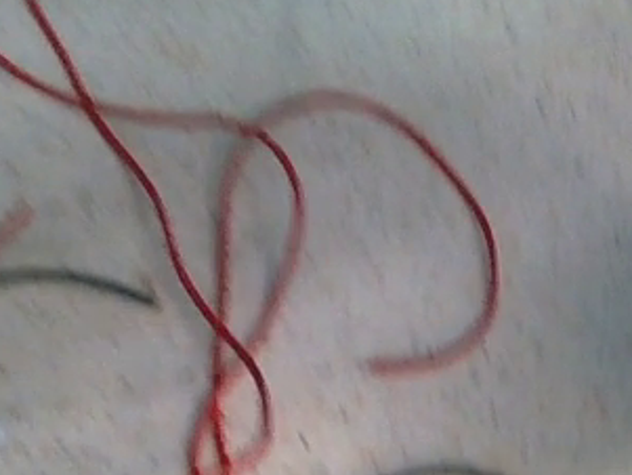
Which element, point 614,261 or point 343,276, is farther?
point 614,261

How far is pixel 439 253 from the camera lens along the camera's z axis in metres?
0.321

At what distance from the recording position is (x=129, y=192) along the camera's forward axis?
29.6 cm

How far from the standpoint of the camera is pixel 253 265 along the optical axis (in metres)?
0.298

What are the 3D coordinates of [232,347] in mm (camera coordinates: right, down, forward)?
(-29, 39, 284)

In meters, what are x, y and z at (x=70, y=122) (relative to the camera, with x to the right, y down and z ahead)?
(-0.088, -0.040, 0.299)

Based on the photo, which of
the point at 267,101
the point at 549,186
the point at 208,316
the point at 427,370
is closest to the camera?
the point at 208,316

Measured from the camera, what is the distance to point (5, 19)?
0.307 meters

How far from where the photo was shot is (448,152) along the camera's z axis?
0.338m

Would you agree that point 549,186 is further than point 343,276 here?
Yes

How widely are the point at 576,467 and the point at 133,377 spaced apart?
169 millimetres

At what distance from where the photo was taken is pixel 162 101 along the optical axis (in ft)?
1.024

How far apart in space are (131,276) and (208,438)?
6.2 centimetres

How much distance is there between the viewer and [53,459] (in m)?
0.257

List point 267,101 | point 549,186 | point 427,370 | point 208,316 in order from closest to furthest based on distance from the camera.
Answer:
1. point 208,316
2. point 427,370
3. point 267,101
4. point 549,186

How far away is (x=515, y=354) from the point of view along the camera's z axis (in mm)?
314

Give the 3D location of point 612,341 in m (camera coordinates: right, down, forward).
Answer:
(0.121, 0.043, 0.327)

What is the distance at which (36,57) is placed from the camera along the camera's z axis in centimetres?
30.5

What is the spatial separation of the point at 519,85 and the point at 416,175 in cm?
7.1

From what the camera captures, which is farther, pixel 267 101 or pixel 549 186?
pixel 549 186

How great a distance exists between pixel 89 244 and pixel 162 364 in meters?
0.049

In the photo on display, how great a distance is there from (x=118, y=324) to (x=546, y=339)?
0.539 feet

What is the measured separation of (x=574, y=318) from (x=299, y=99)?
14.1cm
